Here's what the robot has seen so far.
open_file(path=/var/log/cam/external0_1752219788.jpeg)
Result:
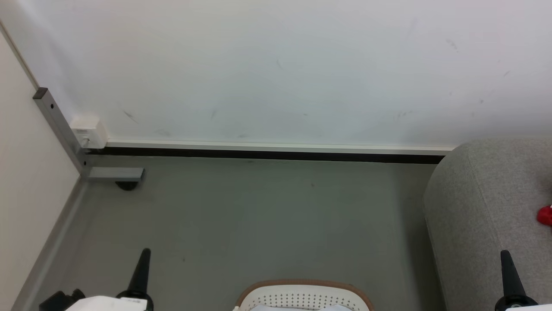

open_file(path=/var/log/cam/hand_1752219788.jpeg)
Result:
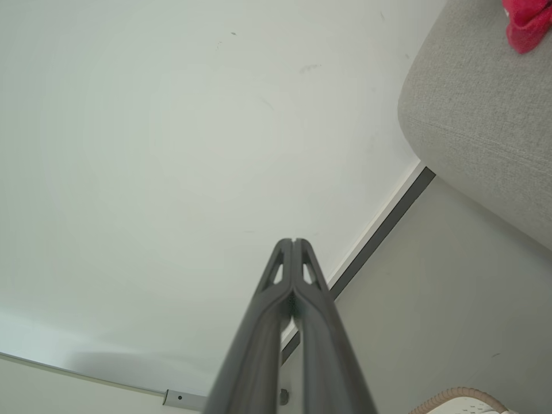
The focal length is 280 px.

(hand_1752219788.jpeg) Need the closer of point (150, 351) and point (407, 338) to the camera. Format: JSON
{"estimate": "point (407, 338)"}

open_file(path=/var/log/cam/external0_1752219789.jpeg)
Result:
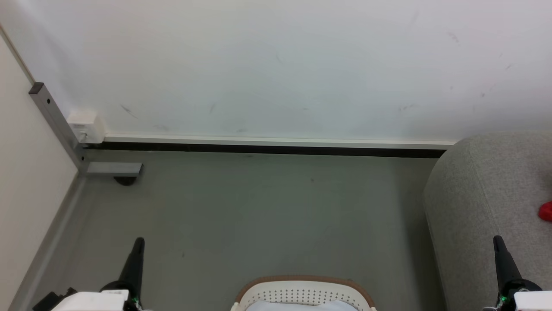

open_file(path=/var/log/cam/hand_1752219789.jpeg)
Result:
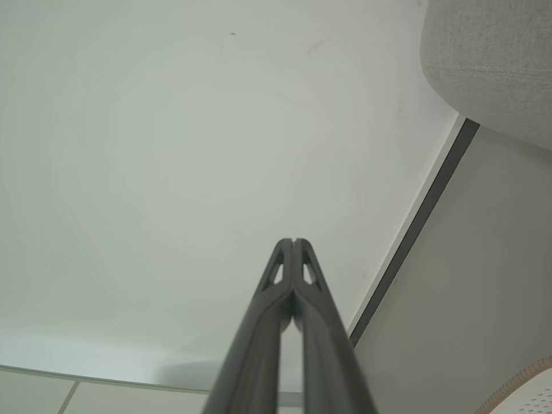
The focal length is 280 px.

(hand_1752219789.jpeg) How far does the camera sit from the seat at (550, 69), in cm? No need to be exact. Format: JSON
{"estimate_cm": 18}

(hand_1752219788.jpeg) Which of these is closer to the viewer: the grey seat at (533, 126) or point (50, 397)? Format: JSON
{"estimate": "grey seat at (533, 126)"}

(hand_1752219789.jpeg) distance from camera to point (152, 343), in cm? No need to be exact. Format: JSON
{"estimate_cm": 99}

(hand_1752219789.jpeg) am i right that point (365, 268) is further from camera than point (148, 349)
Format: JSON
{"estimate": false}

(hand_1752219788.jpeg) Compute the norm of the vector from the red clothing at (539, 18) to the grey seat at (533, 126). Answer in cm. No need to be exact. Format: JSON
{"estimate_cm": 7}

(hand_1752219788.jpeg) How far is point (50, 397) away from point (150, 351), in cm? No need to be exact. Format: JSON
{"estimate_cm": 30}

